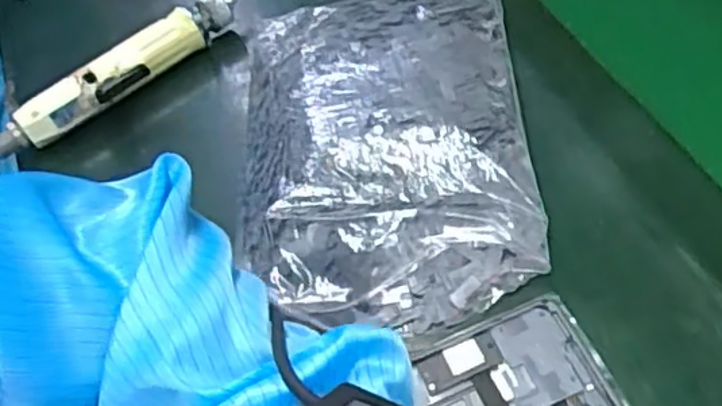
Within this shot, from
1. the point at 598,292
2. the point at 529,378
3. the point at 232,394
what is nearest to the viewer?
the point at 232,394

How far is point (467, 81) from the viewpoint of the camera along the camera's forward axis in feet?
1.604

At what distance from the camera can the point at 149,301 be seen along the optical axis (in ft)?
0.980

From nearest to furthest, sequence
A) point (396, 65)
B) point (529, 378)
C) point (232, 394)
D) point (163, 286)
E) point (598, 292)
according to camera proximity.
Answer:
point (232, 394), point (163, 286), point (529, 378), point (598, 292), point (396, 65)

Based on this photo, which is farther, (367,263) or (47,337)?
(367,263)

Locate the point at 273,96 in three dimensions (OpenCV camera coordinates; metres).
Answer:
(-0.059, -0.072, 0.525)

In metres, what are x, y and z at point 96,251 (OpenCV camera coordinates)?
(-0.104, 0.019, 0.311)

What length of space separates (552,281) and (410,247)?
8.0 cm

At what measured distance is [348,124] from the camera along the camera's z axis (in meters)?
0.480

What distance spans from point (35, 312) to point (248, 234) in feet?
0.592

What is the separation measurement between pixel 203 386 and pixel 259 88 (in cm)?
30.4

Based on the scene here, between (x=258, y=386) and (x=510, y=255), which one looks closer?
(x=258, y=386)

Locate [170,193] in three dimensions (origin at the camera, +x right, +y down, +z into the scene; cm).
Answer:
(-8.1, -0.4, 33.4)

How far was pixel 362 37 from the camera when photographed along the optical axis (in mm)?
540

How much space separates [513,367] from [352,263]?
112 mm

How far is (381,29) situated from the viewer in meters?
0.543

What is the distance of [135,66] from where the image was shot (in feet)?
1.815

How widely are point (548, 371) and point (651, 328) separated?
6.5cm

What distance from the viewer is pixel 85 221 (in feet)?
1.077

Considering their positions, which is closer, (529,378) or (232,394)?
(232,394)

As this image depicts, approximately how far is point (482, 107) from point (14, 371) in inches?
11.93

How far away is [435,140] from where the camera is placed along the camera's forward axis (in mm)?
467

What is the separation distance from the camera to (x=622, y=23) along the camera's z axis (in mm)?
619
